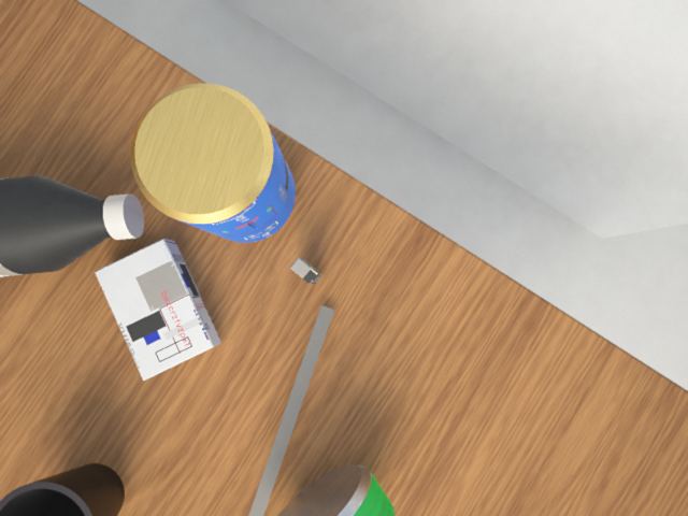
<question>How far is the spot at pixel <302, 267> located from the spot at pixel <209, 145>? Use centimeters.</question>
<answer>9.0cm</answer>
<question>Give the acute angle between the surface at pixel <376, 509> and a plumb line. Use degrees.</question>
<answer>26 degrees</answer>
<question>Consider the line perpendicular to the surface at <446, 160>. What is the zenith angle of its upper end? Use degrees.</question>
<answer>0 degrees</answer>
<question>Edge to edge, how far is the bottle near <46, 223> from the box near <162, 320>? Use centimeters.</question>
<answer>0.9cm</answer>
